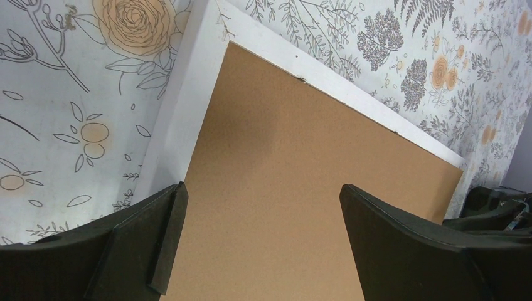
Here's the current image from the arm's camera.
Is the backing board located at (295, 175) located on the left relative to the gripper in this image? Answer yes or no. No
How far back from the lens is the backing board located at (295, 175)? About 21.0 cm from the camera.
